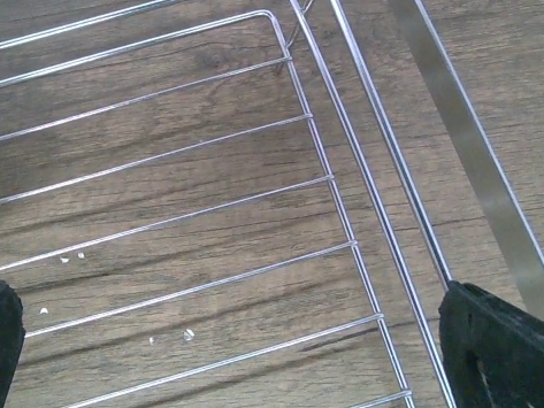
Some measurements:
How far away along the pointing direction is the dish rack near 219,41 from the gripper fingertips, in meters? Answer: 0.18
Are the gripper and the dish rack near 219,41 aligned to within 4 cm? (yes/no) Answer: Yes
